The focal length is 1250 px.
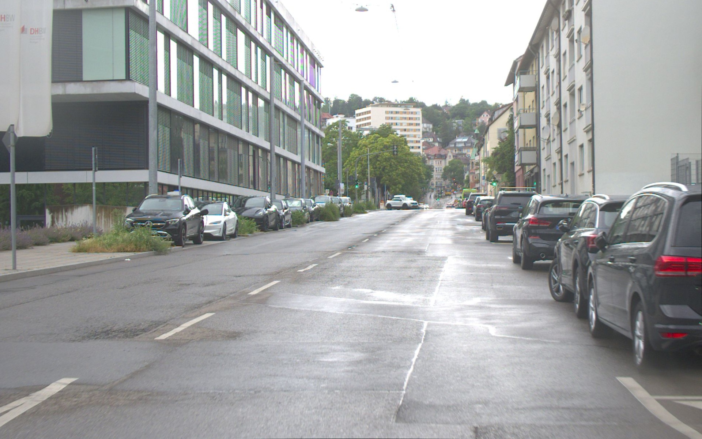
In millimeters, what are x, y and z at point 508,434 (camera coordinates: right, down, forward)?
(1036, 1418, 8150)

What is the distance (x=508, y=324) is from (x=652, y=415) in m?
6.61

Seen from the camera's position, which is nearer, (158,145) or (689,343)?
(689,343)

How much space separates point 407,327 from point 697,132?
4147cm

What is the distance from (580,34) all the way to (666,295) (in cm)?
5538

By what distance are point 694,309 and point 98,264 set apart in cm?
2076

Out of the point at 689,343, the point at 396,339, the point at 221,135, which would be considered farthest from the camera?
the point at 221,135

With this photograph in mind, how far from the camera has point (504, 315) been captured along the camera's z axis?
16.1 m

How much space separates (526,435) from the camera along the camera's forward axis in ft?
26.8

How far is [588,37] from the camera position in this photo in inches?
2395

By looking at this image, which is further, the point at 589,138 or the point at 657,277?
the point at 589,138

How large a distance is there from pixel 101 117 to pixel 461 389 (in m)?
47.8

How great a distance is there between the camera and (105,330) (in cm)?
1479

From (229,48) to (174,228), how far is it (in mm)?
35749

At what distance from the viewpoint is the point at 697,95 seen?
53.5 metres

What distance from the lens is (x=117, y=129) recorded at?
56.0 m

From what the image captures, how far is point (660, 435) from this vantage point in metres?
8.14

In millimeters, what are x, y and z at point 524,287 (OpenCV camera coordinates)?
(2982, 1215, 21228)

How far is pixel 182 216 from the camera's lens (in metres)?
39.2

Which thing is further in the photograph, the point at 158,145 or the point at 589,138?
the point at 589,138

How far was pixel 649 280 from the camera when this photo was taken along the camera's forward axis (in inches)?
414

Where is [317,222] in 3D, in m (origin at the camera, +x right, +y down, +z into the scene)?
(-1.73, 0.40, 68.89)

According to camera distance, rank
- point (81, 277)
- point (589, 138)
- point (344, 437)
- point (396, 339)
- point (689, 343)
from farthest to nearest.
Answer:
point (589, 138) > point (81, 277) > point (396, 339) > point (689, 343) > point (344, 437)
